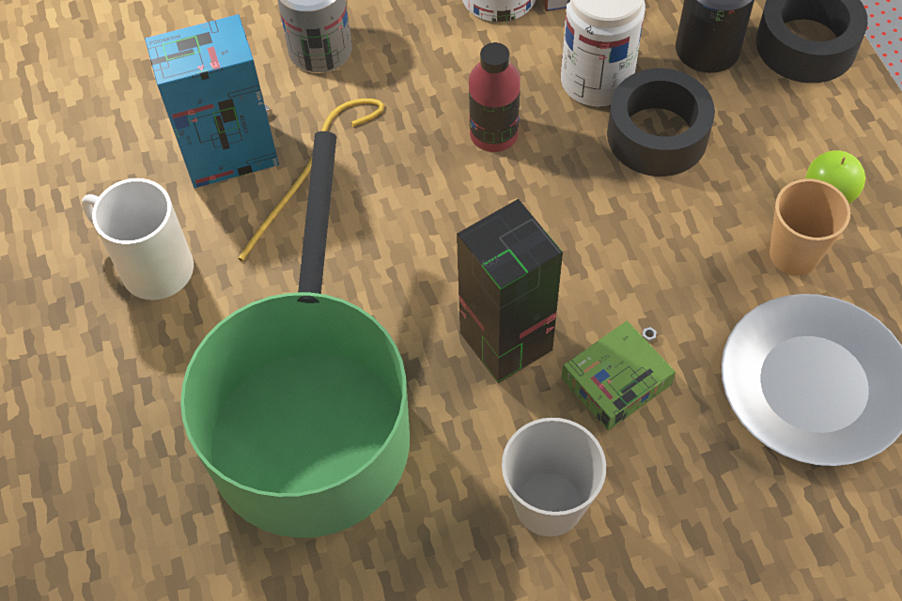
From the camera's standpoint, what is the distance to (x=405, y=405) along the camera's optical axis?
110.1cm

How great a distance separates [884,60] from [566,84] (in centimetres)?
115.7

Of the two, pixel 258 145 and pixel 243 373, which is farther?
pixel 258 145

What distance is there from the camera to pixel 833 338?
4.055ft

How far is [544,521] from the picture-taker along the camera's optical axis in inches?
42.82

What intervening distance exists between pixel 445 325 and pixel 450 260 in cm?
7.7

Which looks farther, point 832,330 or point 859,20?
point 859,20

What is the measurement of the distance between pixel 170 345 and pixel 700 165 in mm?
594

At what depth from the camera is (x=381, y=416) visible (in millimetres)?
1207

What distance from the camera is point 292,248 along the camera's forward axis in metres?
1.309

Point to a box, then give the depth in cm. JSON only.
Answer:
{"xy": [213, 100], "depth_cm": 124.1}

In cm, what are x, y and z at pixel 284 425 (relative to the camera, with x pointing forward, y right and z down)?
(120.4, -16.2, 12.2)

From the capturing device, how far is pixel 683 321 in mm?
1255

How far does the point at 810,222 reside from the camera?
1.277 metres

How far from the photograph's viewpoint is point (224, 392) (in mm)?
1206

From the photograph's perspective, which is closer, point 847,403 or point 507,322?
point 507,322

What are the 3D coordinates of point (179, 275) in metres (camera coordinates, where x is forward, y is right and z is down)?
(1.271, -0.277, -0.025)

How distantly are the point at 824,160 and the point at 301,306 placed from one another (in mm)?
563
